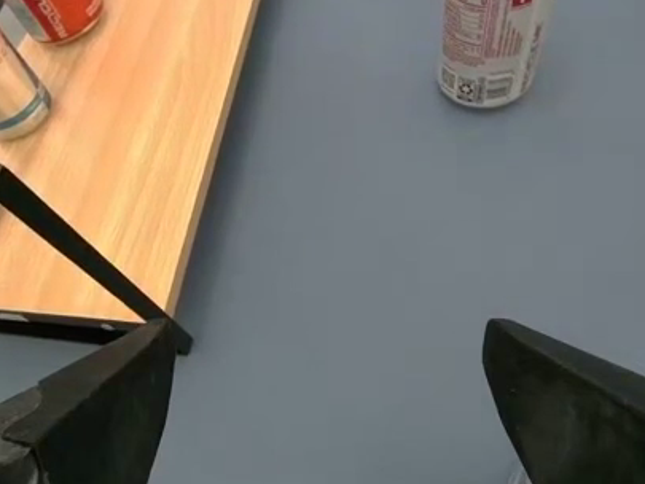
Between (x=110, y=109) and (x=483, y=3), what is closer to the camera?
(x=483, y=3)

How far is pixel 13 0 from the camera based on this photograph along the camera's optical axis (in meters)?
0.36

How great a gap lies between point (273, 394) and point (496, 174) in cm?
20.5

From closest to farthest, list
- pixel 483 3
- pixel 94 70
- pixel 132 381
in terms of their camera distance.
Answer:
pixel 132 381 → pixel 483 3 → pixel 94 70

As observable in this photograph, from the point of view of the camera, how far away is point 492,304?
1.012 feet

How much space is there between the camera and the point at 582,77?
390 millimetres

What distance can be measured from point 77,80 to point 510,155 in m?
0.32

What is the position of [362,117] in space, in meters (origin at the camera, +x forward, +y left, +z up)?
(0.396, -0.029, 0.094)

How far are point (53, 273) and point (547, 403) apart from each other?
29.3cm

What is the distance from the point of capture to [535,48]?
1.115 ft

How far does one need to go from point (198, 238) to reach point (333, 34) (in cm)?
22.0

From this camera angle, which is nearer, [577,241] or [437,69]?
[577,241]

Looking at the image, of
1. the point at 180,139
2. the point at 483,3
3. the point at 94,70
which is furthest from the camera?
the point at 94,70

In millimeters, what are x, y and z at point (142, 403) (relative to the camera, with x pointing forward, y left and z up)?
(84, 30, -27)

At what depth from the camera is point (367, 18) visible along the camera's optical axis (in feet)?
1.49

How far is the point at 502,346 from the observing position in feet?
0.33

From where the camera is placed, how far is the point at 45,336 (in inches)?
13.04

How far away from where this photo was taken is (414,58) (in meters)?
0.42

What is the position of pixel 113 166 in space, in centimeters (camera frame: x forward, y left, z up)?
(34.0, 14.2, 5.1)

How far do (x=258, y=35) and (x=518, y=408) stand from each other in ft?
1.42

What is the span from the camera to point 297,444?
0.916 feet

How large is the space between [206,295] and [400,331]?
12.6 centimetres
